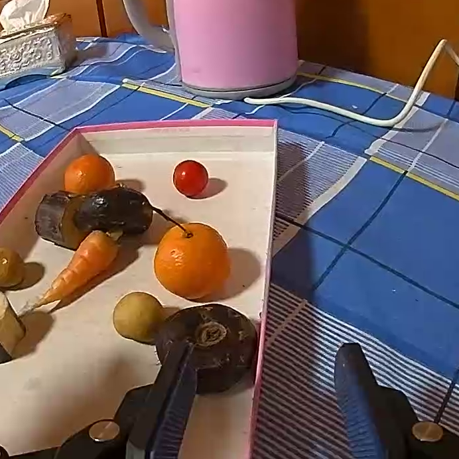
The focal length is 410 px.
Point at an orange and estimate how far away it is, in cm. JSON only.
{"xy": [194, 255], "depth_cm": 20.2}
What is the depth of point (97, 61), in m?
0.614
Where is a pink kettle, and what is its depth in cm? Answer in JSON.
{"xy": [231, 10], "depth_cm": 36.8}
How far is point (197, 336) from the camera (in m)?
0.173
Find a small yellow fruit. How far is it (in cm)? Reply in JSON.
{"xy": [138, 312], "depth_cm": 18.7}
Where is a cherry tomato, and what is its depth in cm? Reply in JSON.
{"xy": [190, 174], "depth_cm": 28.0}
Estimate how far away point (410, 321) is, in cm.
21.3
